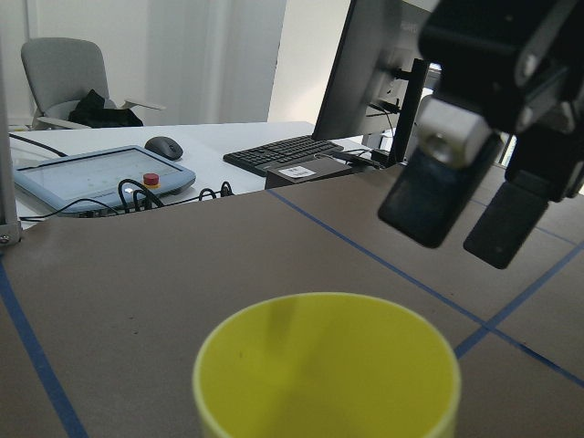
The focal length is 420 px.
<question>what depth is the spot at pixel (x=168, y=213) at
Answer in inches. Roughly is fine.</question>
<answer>23 in</answer>
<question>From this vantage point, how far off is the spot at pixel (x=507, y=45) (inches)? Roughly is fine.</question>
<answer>4 in</answer>
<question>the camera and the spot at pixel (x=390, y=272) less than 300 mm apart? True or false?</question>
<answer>false</answer>
